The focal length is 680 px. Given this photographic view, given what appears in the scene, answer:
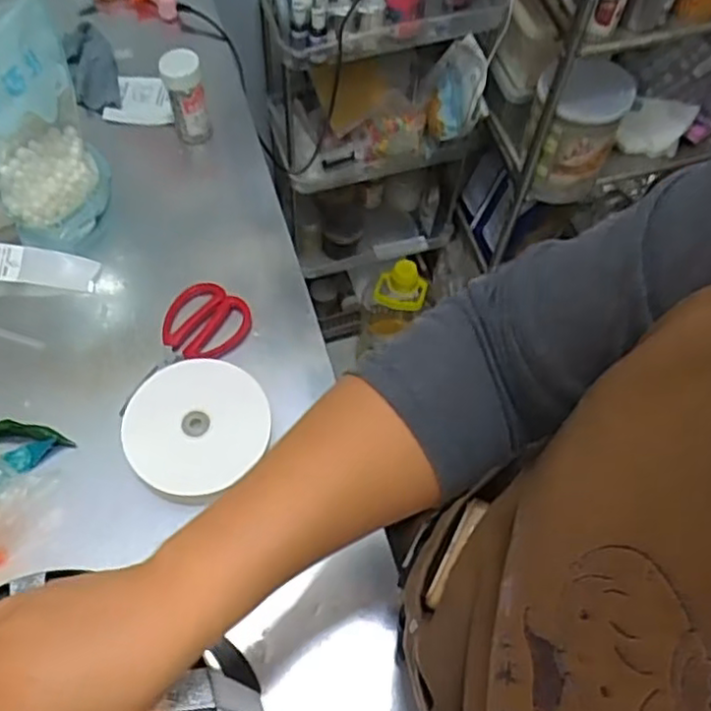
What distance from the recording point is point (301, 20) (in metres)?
1.012

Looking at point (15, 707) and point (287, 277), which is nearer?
point (15, 707)

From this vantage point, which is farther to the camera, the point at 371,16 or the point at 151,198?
the point at 151,198

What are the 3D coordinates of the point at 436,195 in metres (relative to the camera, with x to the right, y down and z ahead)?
(0.153, -0.311, 1.422)

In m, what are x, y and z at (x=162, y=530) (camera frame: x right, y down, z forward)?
(-0.183, 0.165, 0.610)

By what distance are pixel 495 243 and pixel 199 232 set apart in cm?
56.5

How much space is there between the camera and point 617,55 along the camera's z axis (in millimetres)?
1057

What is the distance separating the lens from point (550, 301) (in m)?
0.330

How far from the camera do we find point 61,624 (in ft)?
0.927

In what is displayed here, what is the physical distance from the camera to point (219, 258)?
1321mm

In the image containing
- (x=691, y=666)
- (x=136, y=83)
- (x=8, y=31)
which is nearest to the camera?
(x=691, y=666)

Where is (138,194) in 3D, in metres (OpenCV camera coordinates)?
(-0.376, -0.271, 1.171)

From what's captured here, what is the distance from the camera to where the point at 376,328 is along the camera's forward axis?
4.905ft

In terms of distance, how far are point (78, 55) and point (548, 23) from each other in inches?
24.73

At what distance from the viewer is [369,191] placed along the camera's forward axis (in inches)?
56.25

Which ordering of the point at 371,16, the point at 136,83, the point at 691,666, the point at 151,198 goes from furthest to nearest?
the point at 151,198, the point at 371,16, the point at 136,83, the point at 691,666

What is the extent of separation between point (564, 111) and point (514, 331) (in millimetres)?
800

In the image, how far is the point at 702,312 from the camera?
0.826ft

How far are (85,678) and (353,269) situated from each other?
4.115ft

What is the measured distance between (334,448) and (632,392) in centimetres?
13.6

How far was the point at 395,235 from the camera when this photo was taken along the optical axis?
1.454 m

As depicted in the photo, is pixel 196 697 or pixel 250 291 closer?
pixel 196 697

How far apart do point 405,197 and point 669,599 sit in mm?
1314
